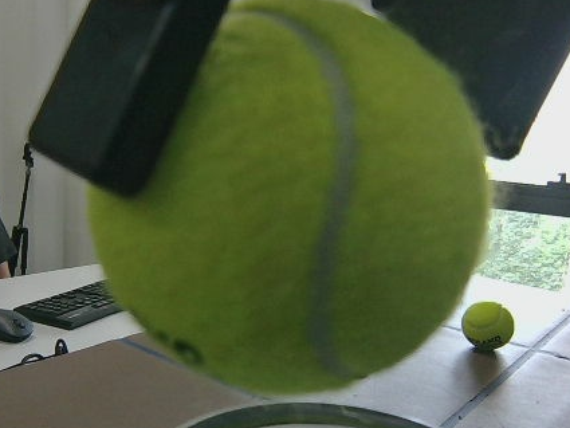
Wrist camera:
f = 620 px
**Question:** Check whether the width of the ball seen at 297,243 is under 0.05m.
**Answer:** No.

